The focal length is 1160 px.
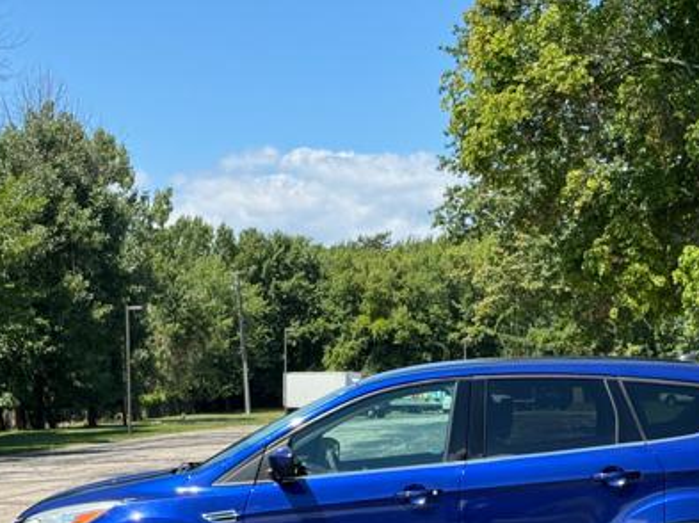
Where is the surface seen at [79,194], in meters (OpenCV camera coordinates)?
(-14.40, -3.55, 62.93)

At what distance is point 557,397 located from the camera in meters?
6.35

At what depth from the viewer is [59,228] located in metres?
61.1

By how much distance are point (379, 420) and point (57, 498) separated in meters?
1.89

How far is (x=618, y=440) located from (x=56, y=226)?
57.1 metres

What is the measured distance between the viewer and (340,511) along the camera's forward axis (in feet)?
20.2

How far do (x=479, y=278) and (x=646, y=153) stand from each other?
1907 cm

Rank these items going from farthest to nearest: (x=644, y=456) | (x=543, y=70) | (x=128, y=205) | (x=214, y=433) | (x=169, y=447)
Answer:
(x=128, y=205) → (x=214, y=433) → (x=169, y=447) → (x=543, y=70) → (x=644, y=456)

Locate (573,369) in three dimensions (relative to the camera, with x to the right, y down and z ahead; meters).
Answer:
(1.25, 0.60, 6.44)

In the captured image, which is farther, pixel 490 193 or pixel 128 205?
pixel 128 205

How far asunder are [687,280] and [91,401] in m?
45.3

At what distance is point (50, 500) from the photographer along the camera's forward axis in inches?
262

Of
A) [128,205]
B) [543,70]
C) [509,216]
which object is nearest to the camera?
[543,70]

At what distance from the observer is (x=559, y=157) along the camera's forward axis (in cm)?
2635

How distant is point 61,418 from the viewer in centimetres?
7826

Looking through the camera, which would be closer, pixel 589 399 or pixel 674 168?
pixel 589 399

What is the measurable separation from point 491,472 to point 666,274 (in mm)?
19693

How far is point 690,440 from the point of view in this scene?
20.2 ft

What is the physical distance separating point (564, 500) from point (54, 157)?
59288 millimetres

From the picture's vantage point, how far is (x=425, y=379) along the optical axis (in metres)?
6.46

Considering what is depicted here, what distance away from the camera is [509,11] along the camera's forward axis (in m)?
26.7

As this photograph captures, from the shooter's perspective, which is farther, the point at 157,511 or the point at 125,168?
the point at 125,168

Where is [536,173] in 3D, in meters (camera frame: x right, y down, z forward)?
(4.32, -2.04, 26.73)
